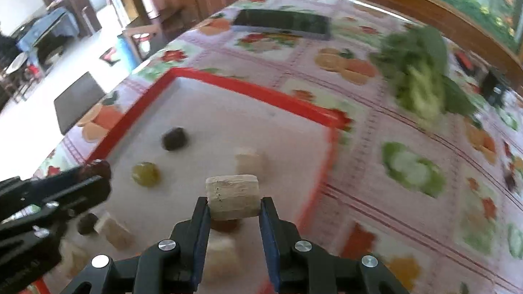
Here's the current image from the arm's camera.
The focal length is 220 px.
To slide the pale cylindrical chunk @ (x=232, y=195) until it touches the pale beige cube-shaped chunk @ (x=116, y=234), which way, left or right, must the pale cylindrical chunk @ (x=232, y=195) be pushed as seen in the image?
left
Looking from the camera, where would a wedge on the pale cylindrical chunk @ (x=232, y=195) stop it from drifting sideways into the pale beige cube-shaped chunk @ (x=116, y=234), left or right?
left
Measuring in pixels up from the bottom edge of the photo, is the dark fruit @ (x=174, y=139) at a greater height than the pale beige cube-shaped chunk @ (x=116, y=234)?
yes
Would `dist(the pale cylindrical chunk @ (x=232, y=195)) < dist(the dark fruit @ (x=174, y=139))` evaluate to true, with dist measured from the camera?
yes
